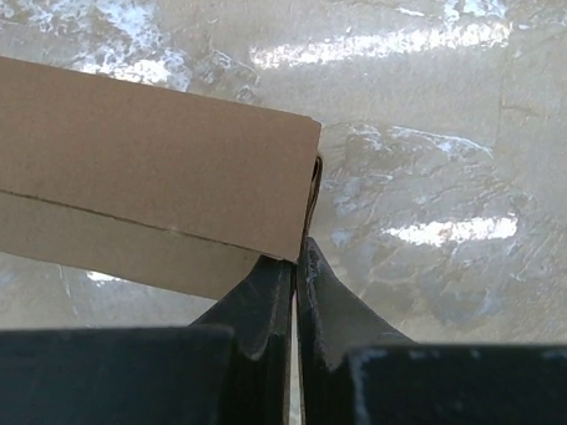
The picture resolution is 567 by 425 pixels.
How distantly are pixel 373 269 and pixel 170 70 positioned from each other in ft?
0.455

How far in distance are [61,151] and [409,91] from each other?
0.162 m

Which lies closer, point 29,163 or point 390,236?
point 29,163

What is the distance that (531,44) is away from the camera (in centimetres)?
22.3

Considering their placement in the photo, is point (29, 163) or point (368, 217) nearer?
point (29, 163)

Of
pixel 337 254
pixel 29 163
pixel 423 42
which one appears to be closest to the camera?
pixel 29 163

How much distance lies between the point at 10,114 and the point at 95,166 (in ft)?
0.088

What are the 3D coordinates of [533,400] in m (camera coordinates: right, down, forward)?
(0.016, 0.012, 0.031)

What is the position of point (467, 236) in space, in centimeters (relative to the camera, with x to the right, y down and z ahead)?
(9.1, 1.2, 24.1)

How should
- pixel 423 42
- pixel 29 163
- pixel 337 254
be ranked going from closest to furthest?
pixel 29 163, pixel 423 42, pixel 337 254

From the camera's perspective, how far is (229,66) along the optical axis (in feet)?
0.756

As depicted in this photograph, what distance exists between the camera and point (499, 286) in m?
0.245

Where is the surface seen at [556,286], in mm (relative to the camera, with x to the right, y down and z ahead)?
(138, 37, 244)

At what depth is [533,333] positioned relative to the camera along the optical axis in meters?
0.249

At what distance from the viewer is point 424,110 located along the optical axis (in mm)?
230

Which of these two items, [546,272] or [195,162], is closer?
[195,162]

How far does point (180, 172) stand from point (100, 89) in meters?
0.033

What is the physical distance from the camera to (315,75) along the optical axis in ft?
0.753

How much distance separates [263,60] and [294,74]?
0.016 metres

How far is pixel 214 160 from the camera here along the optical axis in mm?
126

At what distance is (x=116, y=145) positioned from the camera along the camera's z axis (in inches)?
4.92

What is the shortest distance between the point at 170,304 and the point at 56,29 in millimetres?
145

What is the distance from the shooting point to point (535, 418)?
31 mm
